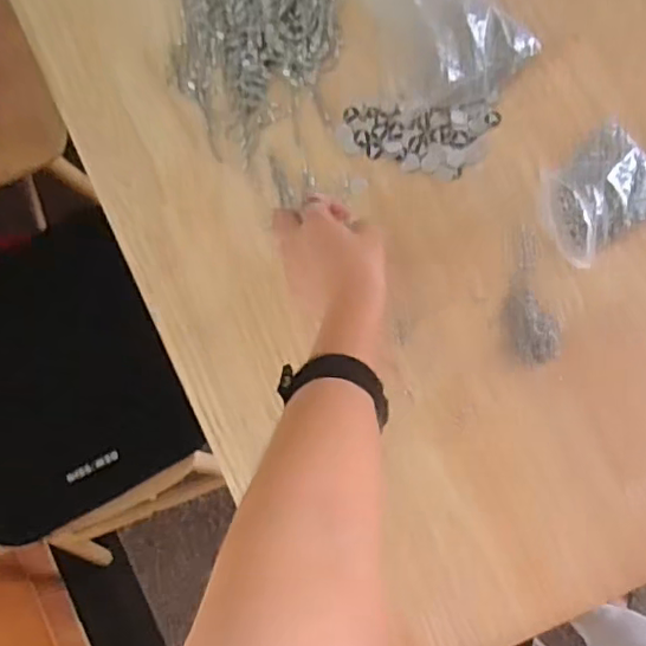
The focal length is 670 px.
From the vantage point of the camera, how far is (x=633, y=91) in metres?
0.60

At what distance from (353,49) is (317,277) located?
0.24 meters

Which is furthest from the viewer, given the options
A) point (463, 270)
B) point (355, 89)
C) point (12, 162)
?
point (12, 162)

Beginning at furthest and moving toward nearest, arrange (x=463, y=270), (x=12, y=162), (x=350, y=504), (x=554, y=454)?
(x=12, y=162) → (x=463, y=270) → (x=554, y=454) → (x=350, y=504)

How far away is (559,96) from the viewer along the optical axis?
610 millimetres

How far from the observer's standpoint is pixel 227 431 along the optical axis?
599 mm

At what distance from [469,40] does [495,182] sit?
0.359 feet

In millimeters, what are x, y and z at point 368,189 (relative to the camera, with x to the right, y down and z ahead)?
(44, -114, 627)

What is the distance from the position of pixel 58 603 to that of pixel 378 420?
111.0 cm

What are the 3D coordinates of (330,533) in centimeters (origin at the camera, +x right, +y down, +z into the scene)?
(0.4, 10.9, 33.2)

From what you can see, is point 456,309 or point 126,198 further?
point 126,198

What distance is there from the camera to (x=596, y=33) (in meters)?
0.62

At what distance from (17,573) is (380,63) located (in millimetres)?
1092

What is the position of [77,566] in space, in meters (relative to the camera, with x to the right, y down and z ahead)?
(-0.504, 0.508, 1.374)

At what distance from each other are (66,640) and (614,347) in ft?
3.84

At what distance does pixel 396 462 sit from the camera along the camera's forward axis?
1.809 ft

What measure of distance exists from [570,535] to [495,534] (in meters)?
0.06

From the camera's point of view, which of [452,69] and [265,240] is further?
[265,240]

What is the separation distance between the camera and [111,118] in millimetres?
687

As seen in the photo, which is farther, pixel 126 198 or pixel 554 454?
pixel 126 198

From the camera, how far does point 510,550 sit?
0.52m

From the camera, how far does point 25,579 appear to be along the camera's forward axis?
123.6 centimetres

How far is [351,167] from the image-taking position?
0.64 m
